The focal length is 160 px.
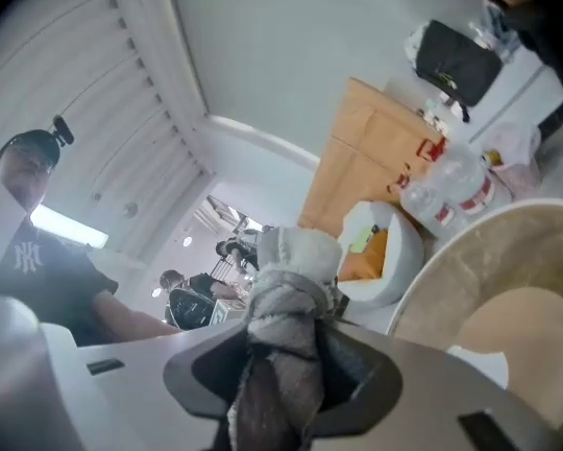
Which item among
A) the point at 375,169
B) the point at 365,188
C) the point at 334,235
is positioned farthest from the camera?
the point at 334,235

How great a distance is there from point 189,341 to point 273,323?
4.6 cm

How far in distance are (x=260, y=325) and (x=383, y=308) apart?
4.605 feet

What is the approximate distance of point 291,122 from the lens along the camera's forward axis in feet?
4.813

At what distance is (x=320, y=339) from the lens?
0.261 feet

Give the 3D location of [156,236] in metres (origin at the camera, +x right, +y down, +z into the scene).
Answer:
(-2.105, 0.140, 2.247)

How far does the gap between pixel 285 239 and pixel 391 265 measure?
3.640 feet

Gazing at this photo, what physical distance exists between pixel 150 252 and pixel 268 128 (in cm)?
257.8

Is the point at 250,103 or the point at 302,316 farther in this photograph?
the point at 250,103

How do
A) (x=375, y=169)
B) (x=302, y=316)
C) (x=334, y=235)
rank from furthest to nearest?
(x=334, y=235) → (x=375, y=169) → (x=302, y=316)

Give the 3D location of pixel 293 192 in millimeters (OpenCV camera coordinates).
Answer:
(157, -434, 2065)

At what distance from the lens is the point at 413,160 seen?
72.5 centimetres

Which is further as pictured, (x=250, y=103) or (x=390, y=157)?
(x=250, y=103)

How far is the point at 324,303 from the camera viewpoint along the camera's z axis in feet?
0.314

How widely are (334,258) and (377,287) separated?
115.3 cm

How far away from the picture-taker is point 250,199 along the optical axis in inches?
118.50

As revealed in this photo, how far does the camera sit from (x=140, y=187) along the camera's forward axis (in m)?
1.757

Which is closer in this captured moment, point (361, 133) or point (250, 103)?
point (361, 133)

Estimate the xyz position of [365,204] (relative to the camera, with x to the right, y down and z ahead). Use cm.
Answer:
(74.8, -20.2, 132.0)

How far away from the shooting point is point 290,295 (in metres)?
0.088

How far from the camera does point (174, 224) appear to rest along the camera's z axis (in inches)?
92.54

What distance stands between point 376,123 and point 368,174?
0.415 metres

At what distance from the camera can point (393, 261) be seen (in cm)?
90.3
